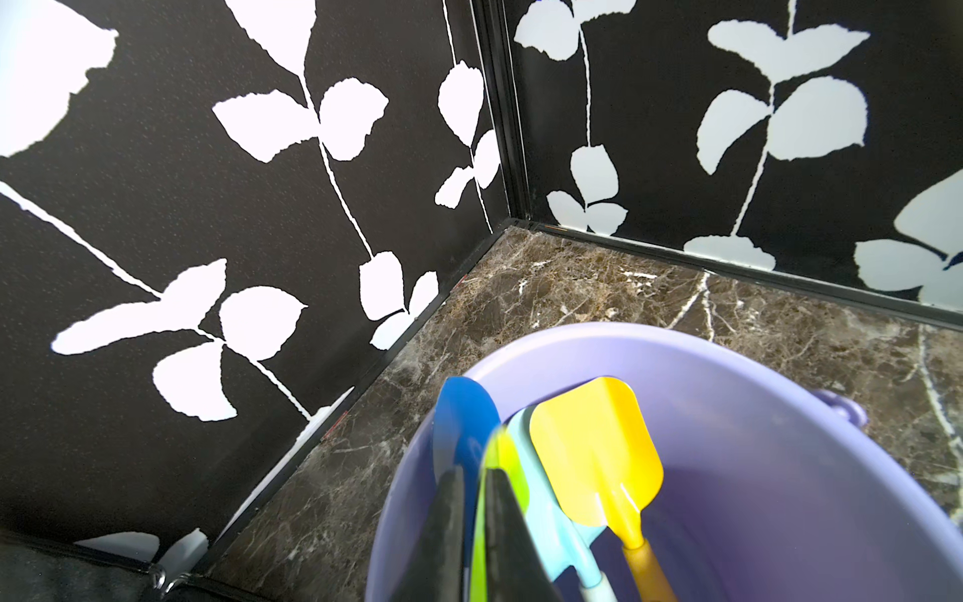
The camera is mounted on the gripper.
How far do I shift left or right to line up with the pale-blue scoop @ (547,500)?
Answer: 4.3 centimetres to the right or so.
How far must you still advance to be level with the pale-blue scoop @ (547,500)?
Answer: 6.2 centimetres along the approach axis.
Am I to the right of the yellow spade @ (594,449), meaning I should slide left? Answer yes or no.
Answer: No.
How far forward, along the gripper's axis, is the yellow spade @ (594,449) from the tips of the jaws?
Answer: Roughly 7.5 centimetres ahead of the tips.
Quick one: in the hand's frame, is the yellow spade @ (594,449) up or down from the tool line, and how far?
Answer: It's 7.8 centimetres down.
